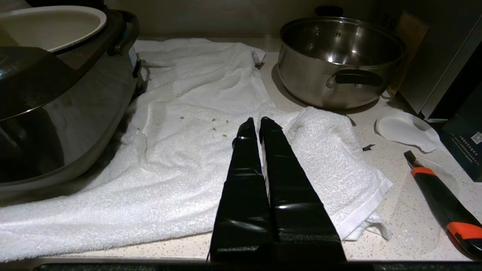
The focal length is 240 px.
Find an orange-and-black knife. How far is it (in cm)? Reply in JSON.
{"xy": [444, 200], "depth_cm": 33.8}
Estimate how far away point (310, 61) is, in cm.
43.3
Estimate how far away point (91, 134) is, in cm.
32.3
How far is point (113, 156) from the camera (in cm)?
39.1
